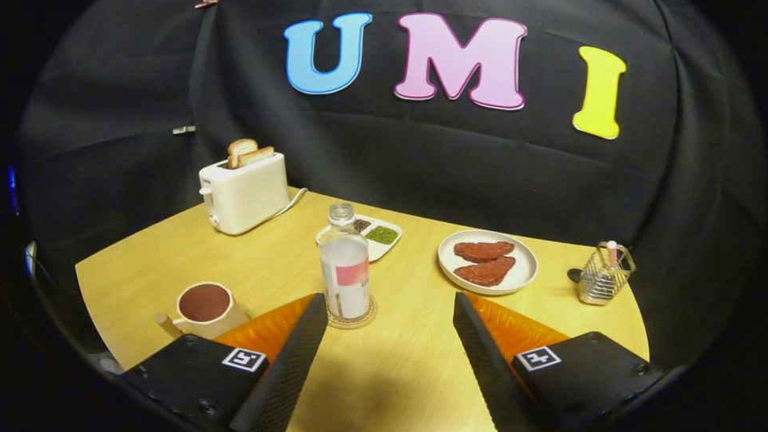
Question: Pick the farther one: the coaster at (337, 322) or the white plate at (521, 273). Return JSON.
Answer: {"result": "white plate"}

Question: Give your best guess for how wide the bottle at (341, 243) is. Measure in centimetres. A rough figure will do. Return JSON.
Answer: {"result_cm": 5}

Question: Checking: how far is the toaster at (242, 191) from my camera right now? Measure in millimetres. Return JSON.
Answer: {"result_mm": 496}

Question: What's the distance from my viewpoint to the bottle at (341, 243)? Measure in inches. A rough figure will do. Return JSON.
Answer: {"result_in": 10}

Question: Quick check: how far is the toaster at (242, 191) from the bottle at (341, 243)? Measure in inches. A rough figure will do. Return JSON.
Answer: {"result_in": 14}

